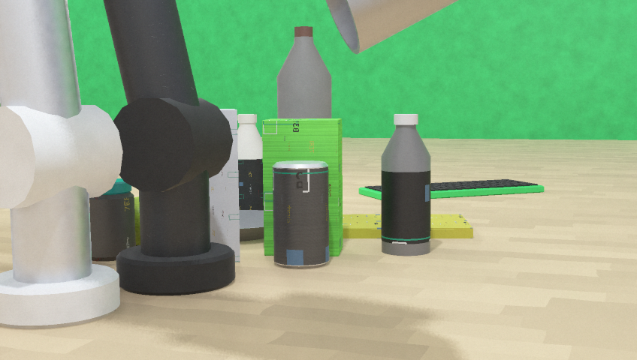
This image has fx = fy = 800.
quick check: the keyboard @ (467, 189) or the bottle @ (406, 191) closer to cam?
[a] the bottle
[b] the keyboard
[a] the bottle
Work out how far the can @ (300, 214) is from the camera's viewpoint.
[a] 0.553 metres
[b] 1.527 metres
[c] 0.919 metres
[d] 0.332 metres
[c] 0.919 metres
How long would a straight line from the can @ (300, 214) to the bottle @ (406, 191) be?
[a] 0.150 metres
[b] 0.230 metres
[a] 0.150 metres
